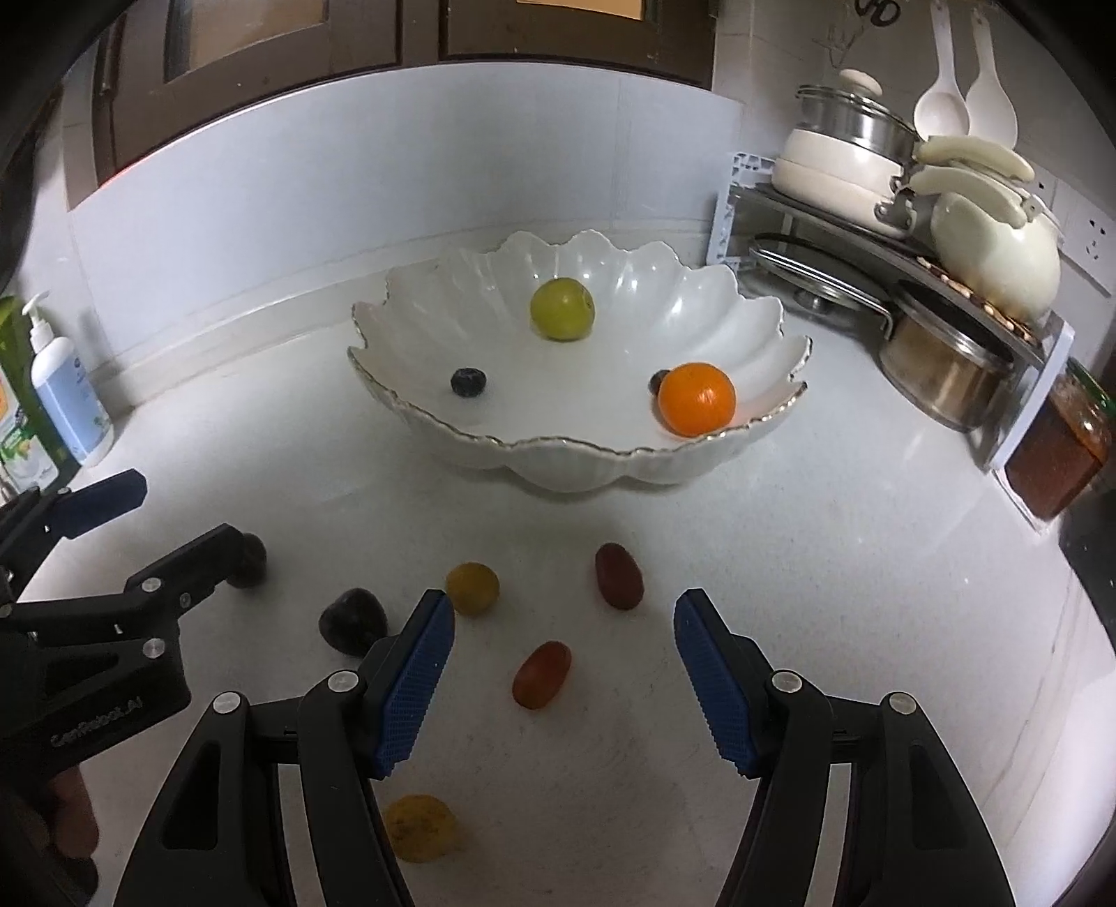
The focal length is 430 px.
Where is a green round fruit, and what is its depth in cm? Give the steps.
Position in the image: (562, 309)
Endpoints: (529, 309), (595, 309)
Apparent size = 595 − 529 = 66 px
Real size ≈ 4.8 cm
Depth = focal length × real size ÷ apparent size = 430 × 4.8 ÷ 66 = 31.3 cm
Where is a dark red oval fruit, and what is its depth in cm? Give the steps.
Position in the image: (619, 575)
Endpoints: (596, 580), (641, 572)
Apparent size = √((641 − 596)² + (580 − 572)²) = 46 px
Real size ≈ 1.9 cm
Depth = focal length × real size ÷ apparent size = 430 × 1.9 ÷ 46 = 17.8 cm
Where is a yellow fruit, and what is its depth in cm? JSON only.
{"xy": [420, 827], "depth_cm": 9.8}
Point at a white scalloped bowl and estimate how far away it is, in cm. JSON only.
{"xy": [579, 467], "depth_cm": 16.4}
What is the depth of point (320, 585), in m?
0.180
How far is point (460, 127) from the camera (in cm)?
29.1
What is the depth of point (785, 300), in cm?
44.4
